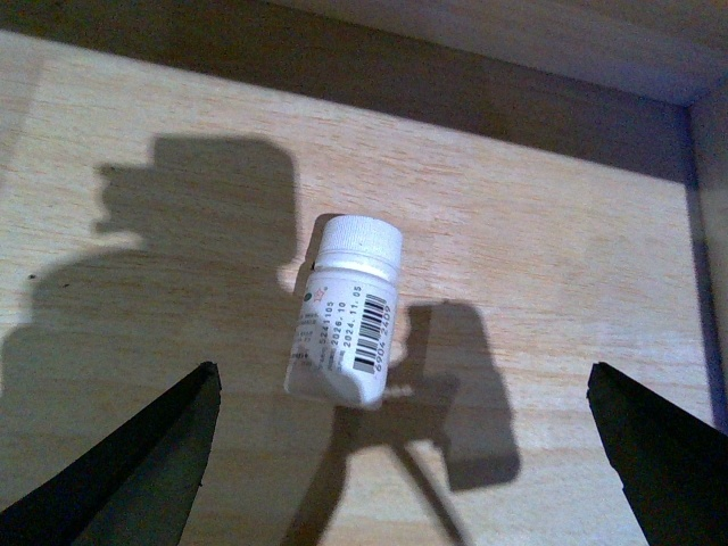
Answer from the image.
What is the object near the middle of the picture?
A small white plastic bottle.

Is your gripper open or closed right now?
It's open.

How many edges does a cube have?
A cube has twelve edges.

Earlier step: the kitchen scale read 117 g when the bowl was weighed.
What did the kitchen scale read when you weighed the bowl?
117 g

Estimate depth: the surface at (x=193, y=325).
145mm.

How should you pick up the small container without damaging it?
Close your jaws gently around the sides of its body, using just enough force to lift it without squashing the plastic.

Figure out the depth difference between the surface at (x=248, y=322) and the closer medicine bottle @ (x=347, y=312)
20mm.

